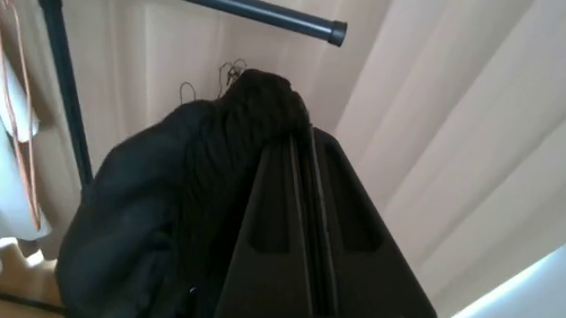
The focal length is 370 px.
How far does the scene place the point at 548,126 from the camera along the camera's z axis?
0.71 m

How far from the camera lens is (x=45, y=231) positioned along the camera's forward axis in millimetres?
1048

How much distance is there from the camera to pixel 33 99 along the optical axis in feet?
2.58

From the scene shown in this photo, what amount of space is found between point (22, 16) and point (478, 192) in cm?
99.6

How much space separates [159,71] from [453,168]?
64.5 cm

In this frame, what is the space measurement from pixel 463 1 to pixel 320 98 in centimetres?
29.2

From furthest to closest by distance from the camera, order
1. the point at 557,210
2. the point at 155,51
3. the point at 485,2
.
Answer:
1. the point at 557,210
2. the point at 155,51
3. the point at 485,2

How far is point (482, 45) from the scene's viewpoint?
619mm

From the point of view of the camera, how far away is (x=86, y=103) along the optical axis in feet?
2.61

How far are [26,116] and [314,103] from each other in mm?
602

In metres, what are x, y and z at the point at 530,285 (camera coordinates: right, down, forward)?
(0.660, 0.339, 1.003)

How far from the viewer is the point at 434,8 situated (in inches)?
23.11

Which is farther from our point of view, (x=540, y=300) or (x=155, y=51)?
(x=540, y=300)

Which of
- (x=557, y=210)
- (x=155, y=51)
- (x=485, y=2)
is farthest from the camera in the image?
(x=557, y=210)

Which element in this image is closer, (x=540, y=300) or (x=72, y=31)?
(x=72, y=31)

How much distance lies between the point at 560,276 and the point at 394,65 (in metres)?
0.71

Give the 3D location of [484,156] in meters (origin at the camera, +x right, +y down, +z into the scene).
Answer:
(0.416, -0.006, 0.776)

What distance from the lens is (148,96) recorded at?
2.432 ft

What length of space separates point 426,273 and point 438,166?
0.46 m

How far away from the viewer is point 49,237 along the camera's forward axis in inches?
47.65

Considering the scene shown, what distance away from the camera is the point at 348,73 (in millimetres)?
689

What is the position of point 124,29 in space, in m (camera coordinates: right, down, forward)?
(-0.291, -0.239, 0.673)
